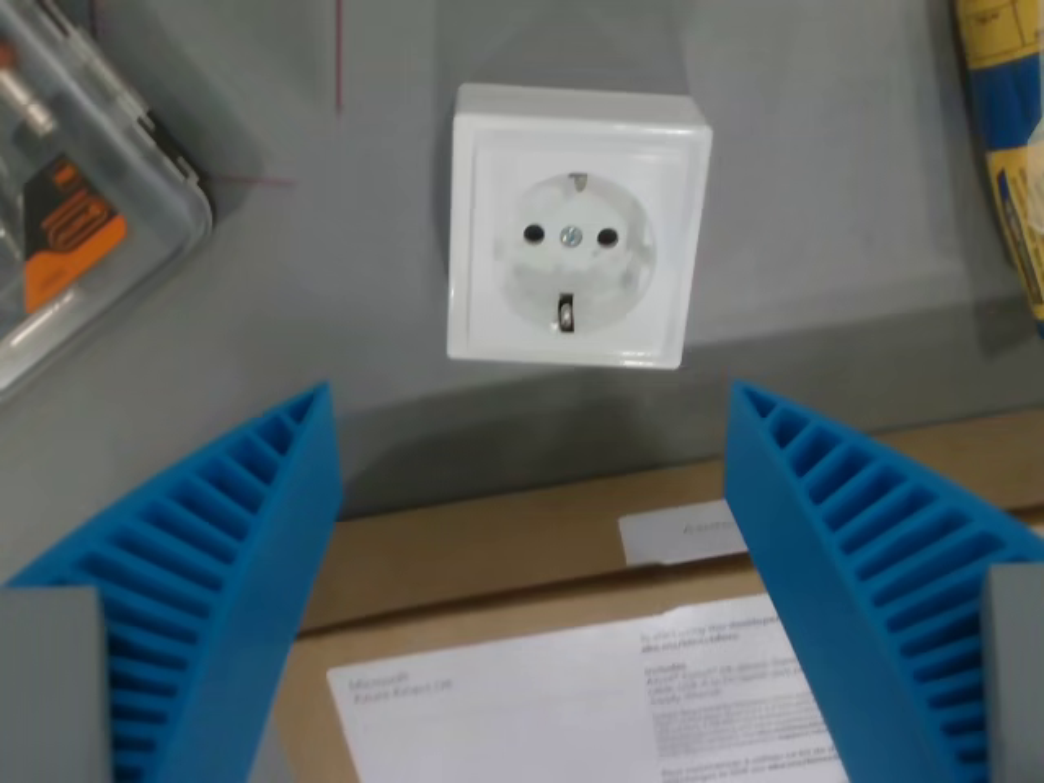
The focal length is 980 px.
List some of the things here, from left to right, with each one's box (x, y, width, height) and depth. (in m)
- clear plastic case: [0, 0, 212, 396], 0.257 m
- brown cardboard box: [276, 411, 768, 372], 0.277 m
- white power socket: [449, 85, 262, 284], 0.250 m

